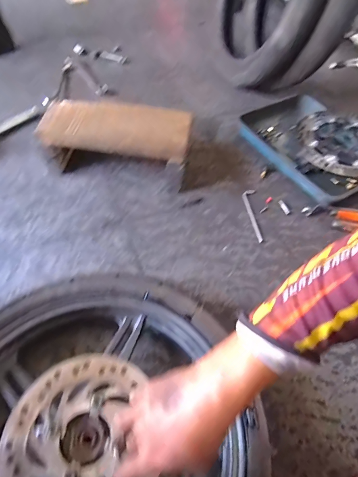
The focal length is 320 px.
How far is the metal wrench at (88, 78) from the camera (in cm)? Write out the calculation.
Edge pixels: (63, 61), (108, 91)
Physical size across the line of sight ≈ 16.4 cm
Size in pixels = √((108 − 63)² + (91 − 61)²) = 54 px
Distance from the camera = focal length × physical size / size in pixels = 320 × 16.4 / 54 = 97.2 cm
